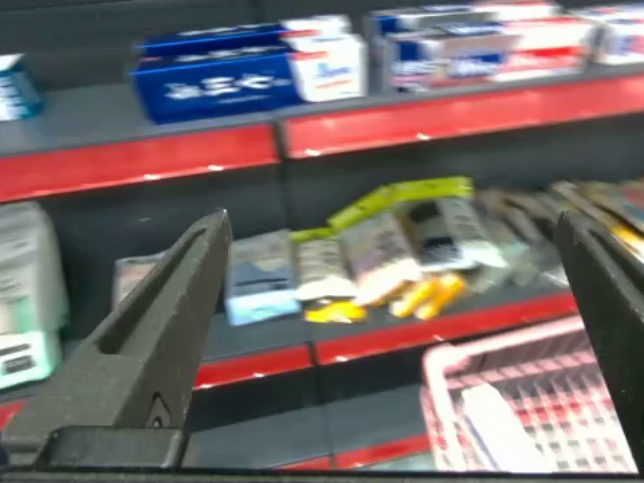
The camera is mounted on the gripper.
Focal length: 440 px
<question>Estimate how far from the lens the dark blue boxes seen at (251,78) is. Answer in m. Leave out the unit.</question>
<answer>0.442</answer>
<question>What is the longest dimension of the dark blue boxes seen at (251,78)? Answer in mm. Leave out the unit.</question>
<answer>226</answer>
